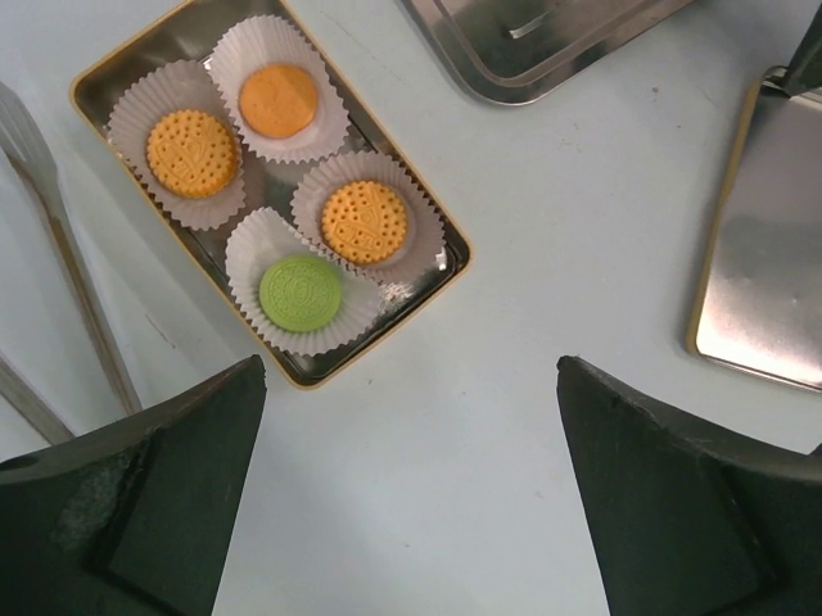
(1) Distance between end-effector fingertips and the steel tray at <184, 35> in millimeters?
Solution: 229 millimeters.
(2) What's the left-right separation from the fingertips to the round orange cookie at <364, 214> in millimeters?
Solution: Left: 27 millimeters.
(3) How far ahead of the fingertips, in the direction they point, is the green cookie at <301, 291> in millimeters?
Solution: 105 millimeters.
(4) fingertips to the round orange cookie at <364, 214>, forward component along the tool axis only in millimeters?
Solution: 142 millimeters.
(5) Looking at the image, does the green cookie at <301, 291> sit to the right of the end effector?
Solution: No.
